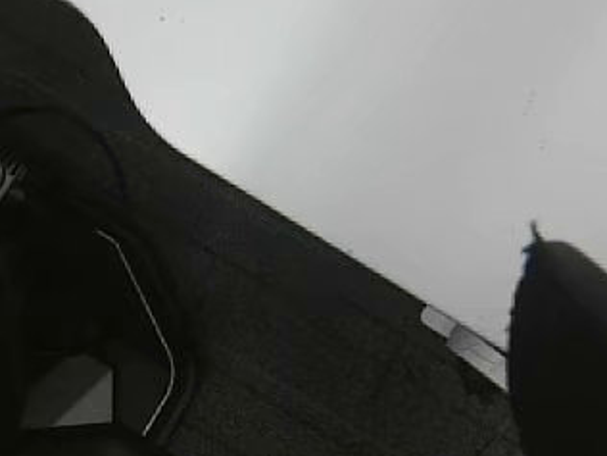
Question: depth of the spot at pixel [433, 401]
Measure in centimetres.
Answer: It's roughly 95.2 cm from the lens.

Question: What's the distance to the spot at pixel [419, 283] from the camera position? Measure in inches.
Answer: About 12.4 in from the camera.

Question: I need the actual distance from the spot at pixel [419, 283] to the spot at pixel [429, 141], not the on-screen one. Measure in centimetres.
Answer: Roughly 4.7 cm in a straight line.

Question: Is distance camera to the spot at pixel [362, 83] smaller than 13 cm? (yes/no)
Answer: no

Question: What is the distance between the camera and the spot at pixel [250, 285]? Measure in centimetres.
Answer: Roughly 94.9 cm.

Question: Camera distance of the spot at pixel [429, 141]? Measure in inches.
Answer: Around 12.4 in.

